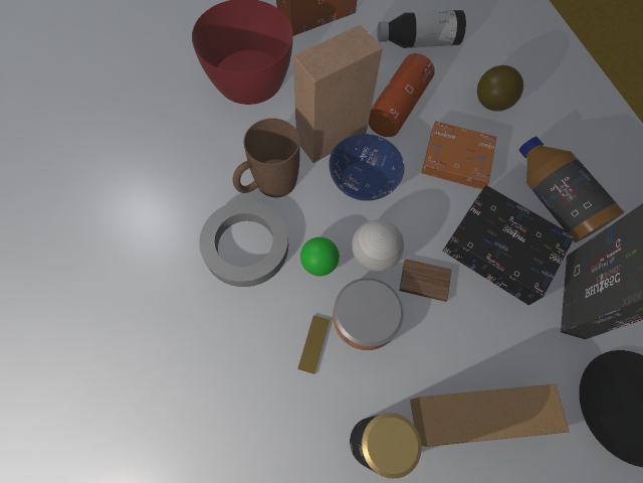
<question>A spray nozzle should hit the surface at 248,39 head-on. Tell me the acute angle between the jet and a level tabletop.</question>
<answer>18 degrees.</answer>
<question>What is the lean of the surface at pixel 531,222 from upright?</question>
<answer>90 degrees.</answer>
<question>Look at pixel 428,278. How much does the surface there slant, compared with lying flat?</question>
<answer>0 degrees.</answer>
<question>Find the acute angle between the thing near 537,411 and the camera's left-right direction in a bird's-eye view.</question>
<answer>5 degrees.</answer>
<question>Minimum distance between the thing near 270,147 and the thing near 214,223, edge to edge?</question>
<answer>1.0 centimetres.</answer>
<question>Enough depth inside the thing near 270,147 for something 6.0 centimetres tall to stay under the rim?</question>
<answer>Yes.</answer>
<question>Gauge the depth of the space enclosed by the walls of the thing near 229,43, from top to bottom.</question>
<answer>8.1 centimetres.</answer>
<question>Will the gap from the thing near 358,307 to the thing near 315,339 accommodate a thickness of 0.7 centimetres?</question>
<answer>No.</answer>
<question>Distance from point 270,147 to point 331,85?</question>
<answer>13.9 centimetres.</answer>
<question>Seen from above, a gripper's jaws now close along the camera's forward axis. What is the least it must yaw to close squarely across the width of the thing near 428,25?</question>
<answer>6 degrees.</answer>
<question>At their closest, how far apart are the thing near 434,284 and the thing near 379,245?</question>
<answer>1.4 centimetres.</answer>
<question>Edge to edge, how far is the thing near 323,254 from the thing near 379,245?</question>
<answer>1.7 centimetres.</answer>
